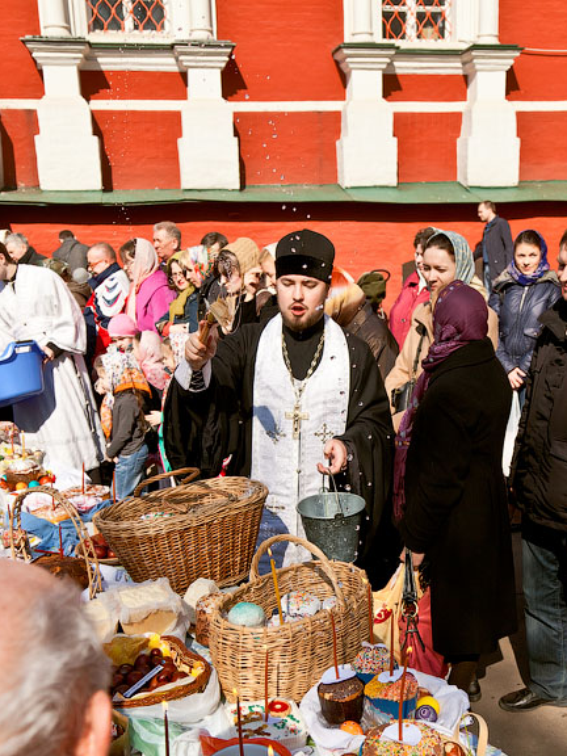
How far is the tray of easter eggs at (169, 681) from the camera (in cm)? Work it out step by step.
Endpoints: (112, 672), (212, 672)
Real size ≈ 29.8 cm
Size in the image = 212 - 112 = 100 px
Focal length ≈ 760 px
Distance from the camera = focal length * real size / size in the image = 760 * 29.8 / 100 = 226.5 cm
